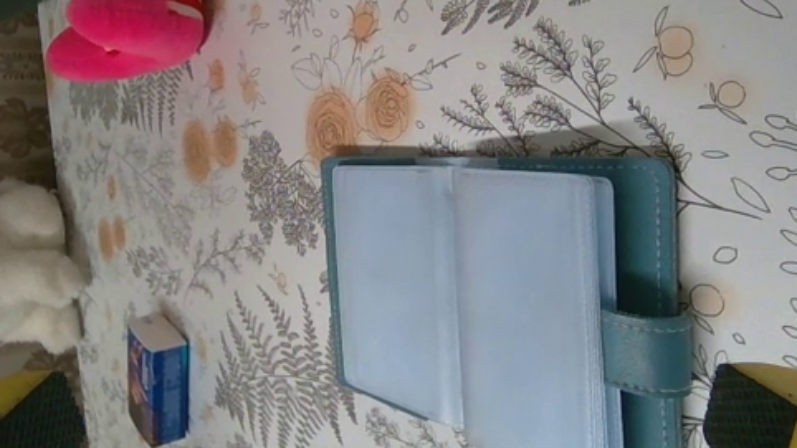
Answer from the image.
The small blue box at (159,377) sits 16.9 inches from the camera.
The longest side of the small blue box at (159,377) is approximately 3.5 inches.
